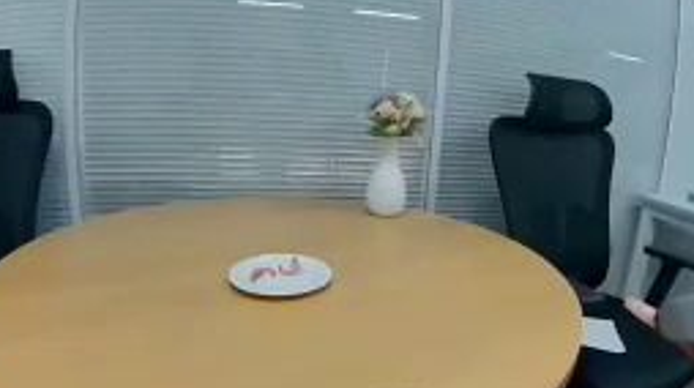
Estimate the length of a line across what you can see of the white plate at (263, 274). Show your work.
Actual size ≈ 15.5 cm
Edge pixels: (228, 275), (331, 275)
Apparent size = 331 - 228 = 103 px
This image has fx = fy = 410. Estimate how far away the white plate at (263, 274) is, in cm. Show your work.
Distance = focal length · actual size / apparent size = 410 · 15.5 / 103 = 61.7 cm
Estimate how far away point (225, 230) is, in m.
0.814
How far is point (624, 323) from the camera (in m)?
1.083
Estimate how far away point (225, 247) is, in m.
0.718
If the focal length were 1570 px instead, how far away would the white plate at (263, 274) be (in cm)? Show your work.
Distance = focal length · actual size / apparent size = 1570 · 15.5 / 103 = 236.3 cm
